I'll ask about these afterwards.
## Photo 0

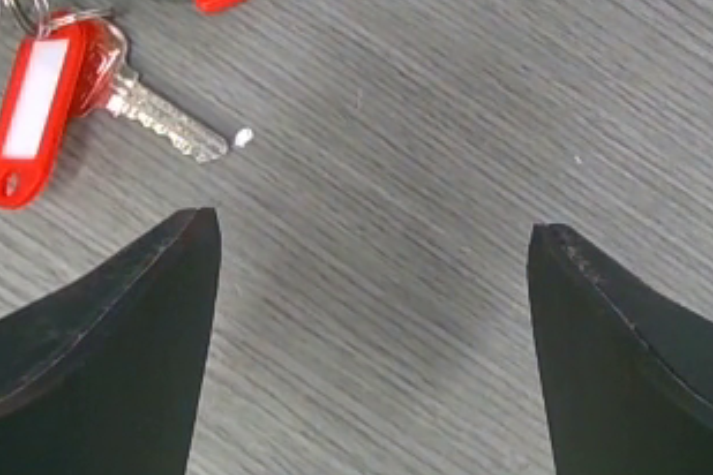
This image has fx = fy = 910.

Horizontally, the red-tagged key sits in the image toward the left.
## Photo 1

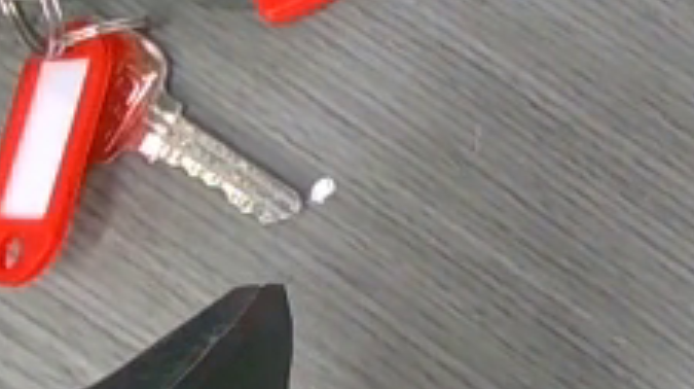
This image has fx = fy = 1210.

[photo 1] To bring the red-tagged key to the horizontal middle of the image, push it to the right.
